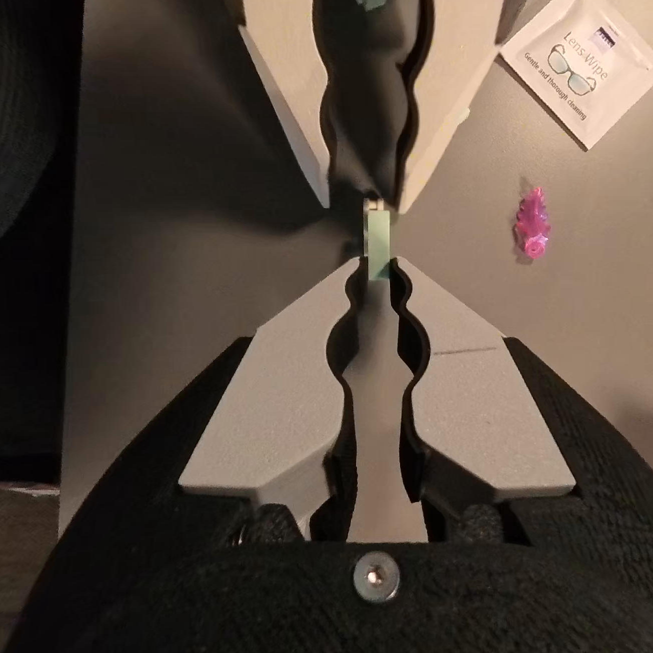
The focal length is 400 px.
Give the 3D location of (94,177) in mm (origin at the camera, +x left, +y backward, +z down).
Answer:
(88, -165, -58)

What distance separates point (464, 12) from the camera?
0.097 meters

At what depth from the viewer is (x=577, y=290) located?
0.153m

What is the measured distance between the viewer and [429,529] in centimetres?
16.1

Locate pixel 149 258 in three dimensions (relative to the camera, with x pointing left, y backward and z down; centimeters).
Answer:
(6.7, -16.5, -2.7)

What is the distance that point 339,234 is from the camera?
159 millimetres

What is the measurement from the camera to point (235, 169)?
161mm

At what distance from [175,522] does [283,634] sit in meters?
0.025

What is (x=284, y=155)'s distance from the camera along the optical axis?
159 millimetres

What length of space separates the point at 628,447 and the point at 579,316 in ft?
0.344

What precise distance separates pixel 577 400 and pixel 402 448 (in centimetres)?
9.2

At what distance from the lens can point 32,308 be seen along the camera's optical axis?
25.2 cm

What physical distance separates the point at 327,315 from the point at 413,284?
0.028m

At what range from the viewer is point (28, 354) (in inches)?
10.04

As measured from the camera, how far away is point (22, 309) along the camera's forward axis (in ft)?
0.824

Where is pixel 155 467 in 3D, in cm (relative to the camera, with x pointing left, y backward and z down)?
(2.8, -7.4, 2.3)

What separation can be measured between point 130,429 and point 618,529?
6.38 inches
